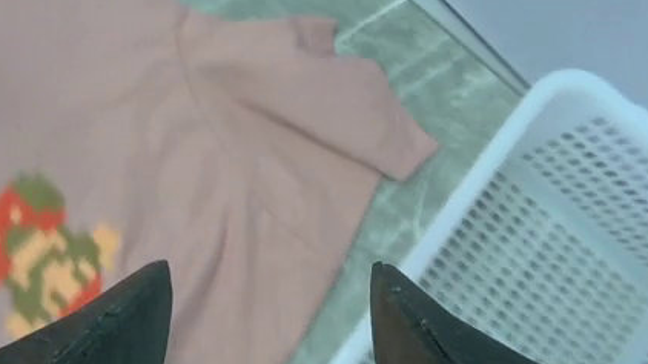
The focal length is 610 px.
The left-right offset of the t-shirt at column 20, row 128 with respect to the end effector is 18 centimeters left.
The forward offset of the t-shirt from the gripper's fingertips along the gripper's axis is 22 centimeters.
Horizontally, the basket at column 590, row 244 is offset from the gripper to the right.
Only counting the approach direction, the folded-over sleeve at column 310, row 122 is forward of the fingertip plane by 25 centimeters.
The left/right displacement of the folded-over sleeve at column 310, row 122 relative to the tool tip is 2 centimeters right.
